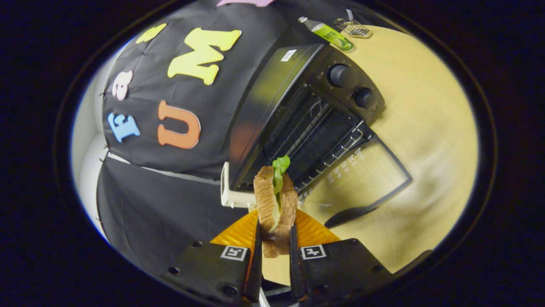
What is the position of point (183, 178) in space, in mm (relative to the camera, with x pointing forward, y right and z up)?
(807, -671, -192)

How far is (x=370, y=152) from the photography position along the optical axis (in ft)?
0.702

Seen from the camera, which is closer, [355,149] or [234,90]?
[355,149]

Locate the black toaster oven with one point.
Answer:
[297, 114]

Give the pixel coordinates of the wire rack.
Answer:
(336, 141)

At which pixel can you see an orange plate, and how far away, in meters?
(313, 233), 0.083 meters

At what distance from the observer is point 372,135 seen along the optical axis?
0.194 meters

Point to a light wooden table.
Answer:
(426, 128)

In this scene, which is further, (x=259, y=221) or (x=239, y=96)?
(x=239, y=96)

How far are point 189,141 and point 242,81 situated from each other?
48.8cm

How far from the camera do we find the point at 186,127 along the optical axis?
62.7 centimetres

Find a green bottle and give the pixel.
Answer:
[330,34]

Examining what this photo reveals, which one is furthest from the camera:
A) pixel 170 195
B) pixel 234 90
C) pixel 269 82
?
pixel 170 195

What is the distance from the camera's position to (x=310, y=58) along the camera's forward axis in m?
0.118

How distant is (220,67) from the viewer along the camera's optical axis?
1.493ft

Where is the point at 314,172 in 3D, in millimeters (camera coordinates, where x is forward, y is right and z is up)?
(293, 84, -42)

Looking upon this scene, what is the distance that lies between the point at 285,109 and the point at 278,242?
17.2cm

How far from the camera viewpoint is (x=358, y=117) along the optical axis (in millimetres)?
197

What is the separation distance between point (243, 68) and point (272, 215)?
0.642 metres

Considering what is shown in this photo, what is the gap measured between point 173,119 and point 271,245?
810 millimetres

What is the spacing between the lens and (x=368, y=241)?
6.08 inches

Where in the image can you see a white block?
[232,194]

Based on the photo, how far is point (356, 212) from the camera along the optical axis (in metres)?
0.202
